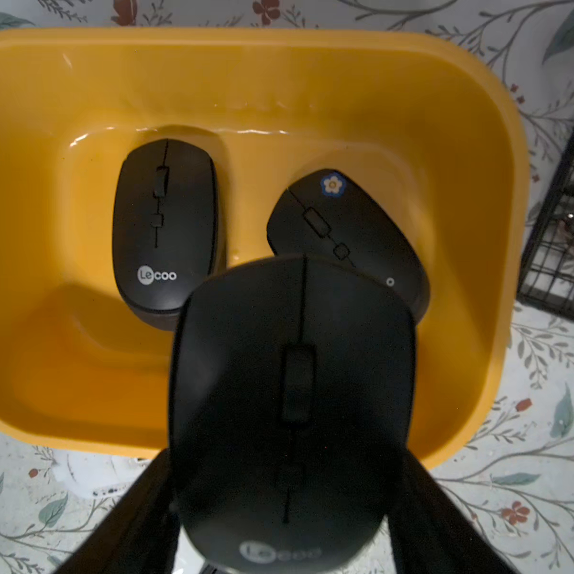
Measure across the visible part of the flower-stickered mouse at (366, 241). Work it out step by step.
True size ≈ 8.0 cm
Opposite edges: (278, 200), (424, 268)
Size in the image = √((424 − 278)² + (268 − 200)²) = 161 px
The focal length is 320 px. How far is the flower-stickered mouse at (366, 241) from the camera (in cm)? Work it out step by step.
Depth = focal length × true size / size in the image = 320 × 8.0 / 161 = 15.9 cm
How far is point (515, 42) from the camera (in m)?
0.170
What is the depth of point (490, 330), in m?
0.130
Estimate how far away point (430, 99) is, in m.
0.136
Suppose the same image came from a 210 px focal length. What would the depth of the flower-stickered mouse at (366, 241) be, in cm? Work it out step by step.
Depth = focal length × true size / size in the image = 210 × 8.0 / 161 = 10.4 cm
